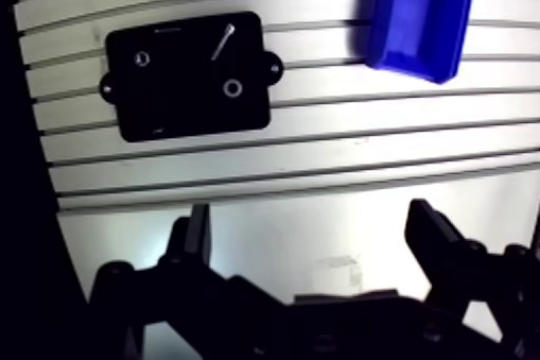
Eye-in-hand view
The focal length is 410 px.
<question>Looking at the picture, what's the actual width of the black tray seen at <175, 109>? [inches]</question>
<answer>5.9 in</answer>
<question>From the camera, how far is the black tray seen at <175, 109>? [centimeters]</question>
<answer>52.2 cm</answer>
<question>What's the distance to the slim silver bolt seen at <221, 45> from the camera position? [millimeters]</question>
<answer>490 mm</answer>
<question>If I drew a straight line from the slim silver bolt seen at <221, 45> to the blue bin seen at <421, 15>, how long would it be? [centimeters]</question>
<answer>27.0 cm</answer>
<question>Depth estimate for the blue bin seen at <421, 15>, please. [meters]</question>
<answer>0.476 m</answer>
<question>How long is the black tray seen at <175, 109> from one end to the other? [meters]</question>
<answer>0.242 m</answer>
